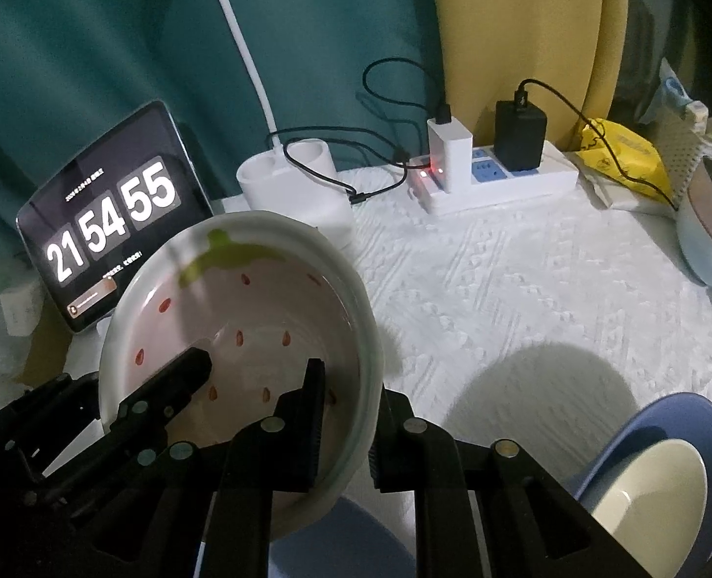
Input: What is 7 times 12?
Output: It's 84.
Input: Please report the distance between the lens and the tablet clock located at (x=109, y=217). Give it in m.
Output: Roughly 0.233 m.
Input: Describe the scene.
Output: A black gripper is at a strawberry-patterned bowl above a table with a white textured cover. Behind it are a tablet showing the time, a white cylindrical object and a power strip with chargers plugged in. Teal and yellow curtains hang at the back, and more bowls or dishes sit at the lower right.
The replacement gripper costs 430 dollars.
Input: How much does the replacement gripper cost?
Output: It costs 430 dollars.
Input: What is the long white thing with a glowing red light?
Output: It is a power strip.
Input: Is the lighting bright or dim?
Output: The lighting is fairly dim, with visible shadows on the table.
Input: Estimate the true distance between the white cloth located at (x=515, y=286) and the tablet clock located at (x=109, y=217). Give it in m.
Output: Roughly 0.394 m.
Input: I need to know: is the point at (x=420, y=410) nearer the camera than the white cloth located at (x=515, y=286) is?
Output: Yes.
